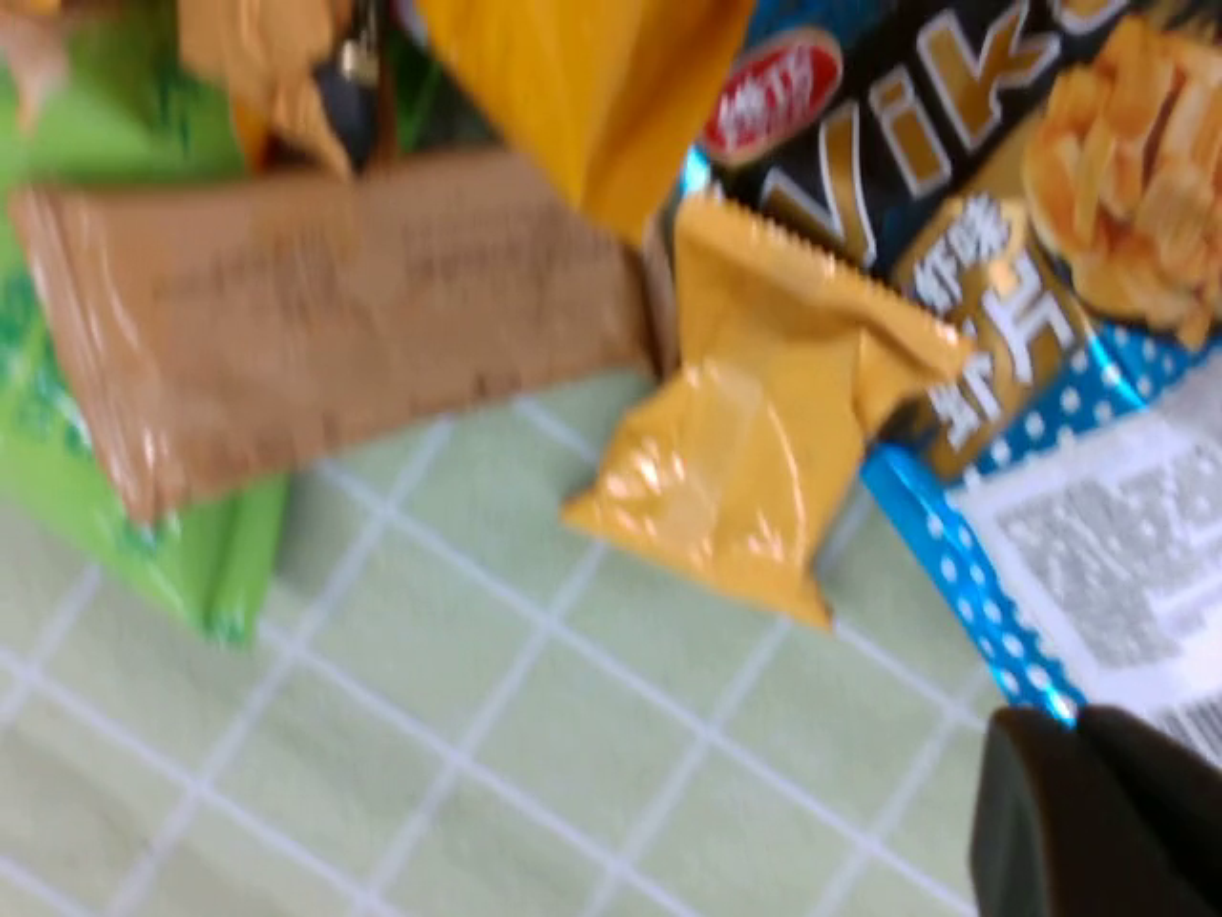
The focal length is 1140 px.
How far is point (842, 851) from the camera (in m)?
0.303
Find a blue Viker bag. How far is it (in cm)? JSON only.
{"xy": [898, 115], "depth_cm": 26.4}
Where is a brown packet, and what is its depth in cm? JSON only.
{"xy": [342, 306], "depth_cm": 24.0}
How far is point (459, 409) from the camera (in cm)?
25.6
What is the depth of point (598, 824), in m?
0.298
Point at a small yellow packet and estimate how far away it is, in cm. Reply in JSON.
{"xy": [764, 447], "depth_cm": 26.3}
